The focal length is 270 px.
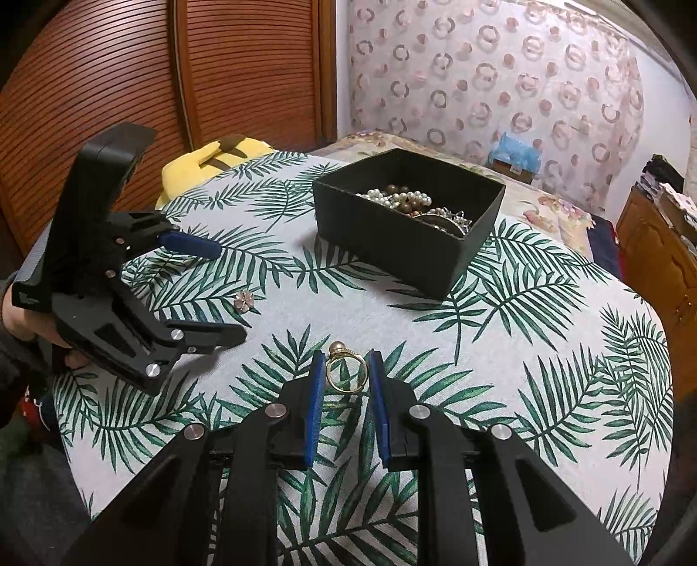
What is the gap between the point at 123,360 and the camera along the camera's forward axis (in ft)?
0.296

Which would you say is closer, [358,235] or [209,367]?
[209,367]

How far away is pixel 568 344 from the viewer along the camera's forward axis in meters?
0.153

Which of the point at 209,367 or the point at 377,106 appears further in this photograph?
the point at 377,106

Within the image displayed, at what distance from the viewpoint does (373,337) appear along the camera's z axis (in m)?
0.169

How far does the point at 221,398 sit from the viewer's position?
13.9 centimetres

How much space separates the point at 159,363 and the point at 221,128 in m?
0.984

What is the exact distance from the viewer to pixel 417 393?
141mm

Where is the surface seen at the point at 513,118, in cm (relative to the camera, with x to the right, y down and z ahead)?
(116.7, -123.0, 130.4)

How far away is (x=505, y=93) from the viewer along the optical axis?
47.85 inches

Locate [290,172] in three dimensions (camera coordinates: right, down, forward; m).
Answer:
(-0.082, -0.176, 0.356)

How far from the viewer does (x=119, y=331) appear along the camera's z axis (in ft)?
0.316

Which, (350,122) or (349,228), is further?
(350,122)

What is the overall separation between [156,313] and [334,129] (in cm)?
229.2

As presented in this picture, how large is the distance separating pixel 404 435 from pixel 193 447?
0.063m

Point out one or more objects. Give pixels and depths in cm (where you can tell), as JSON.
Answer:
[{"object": "gold ring", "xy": [346, 370]}, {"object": "counter", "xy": [544, 340], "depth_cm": 15.8}, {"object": "black box", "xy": [457, 257], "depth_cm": 15.3}]

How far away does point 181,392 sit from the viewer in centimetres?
13.9

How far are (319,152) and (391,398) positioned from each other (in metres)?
1.206
